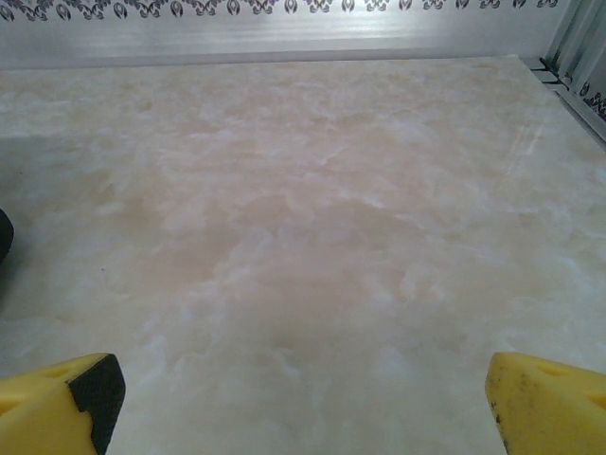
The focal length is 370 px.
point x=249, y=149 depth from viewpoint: 29 cm
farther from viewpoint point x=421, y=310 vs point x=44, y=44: Point x=44, y=44
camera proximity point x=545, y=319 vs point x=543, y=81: Point x=545, y=319
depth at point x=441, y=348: 18 cm
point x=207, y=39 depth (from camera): 41 cm
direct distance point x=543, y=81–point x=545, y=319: 31 cm
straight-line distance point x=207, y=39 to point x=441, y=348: 39 cm
